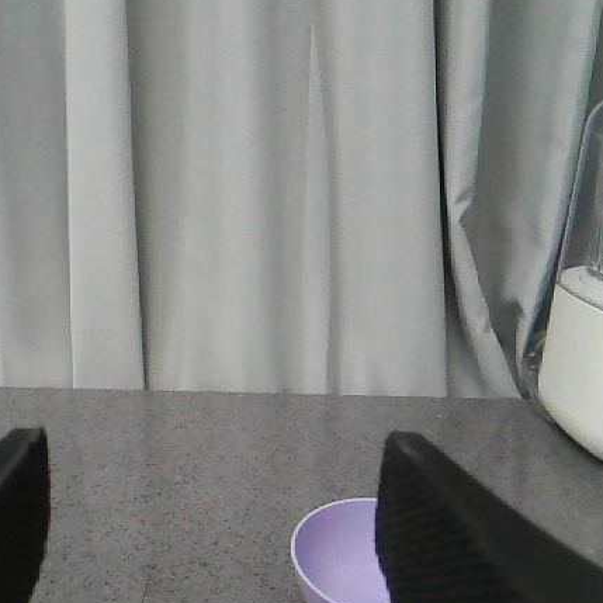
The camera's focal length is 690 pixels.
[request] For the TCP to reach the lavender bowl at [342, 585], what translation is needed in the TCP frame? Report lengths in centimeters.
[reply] right: 9.6 / down: 31.0 / forward: 30.7
